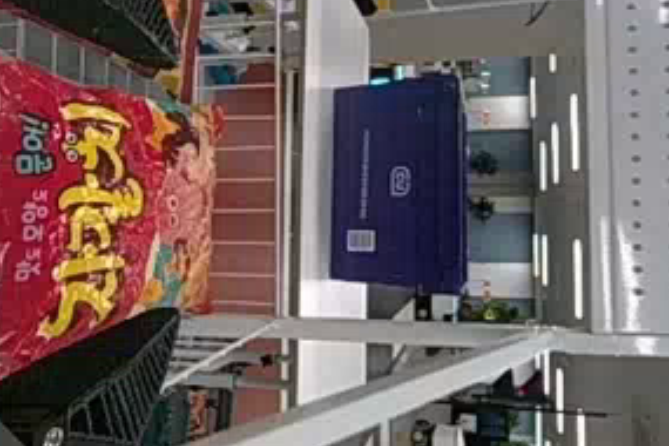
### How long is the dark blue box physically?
It comes to about 499 mm.

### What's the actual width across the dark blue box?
325 mm

